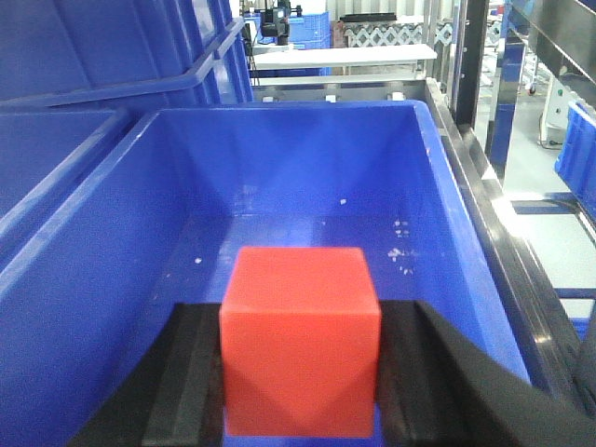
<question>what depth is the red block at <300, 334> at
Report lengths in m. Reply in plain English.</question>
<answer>About 0.101 m from the camera.</answer>
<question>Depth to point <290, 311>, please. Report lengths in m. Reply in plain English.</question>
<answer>The camera is 0.099 m from point <290, 311>.</answer>
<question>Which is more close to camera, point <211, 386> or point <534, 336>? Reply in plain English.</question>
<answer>Pretty sure it's point <211, 386>.</answer>
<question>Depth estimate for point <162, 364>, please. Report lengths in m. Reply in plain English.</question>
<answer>Close to 0.089 m.</answer>
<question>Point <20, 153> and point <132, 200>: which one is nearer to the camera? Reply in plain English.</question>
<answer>Point <132, 200> is in front.</answer>
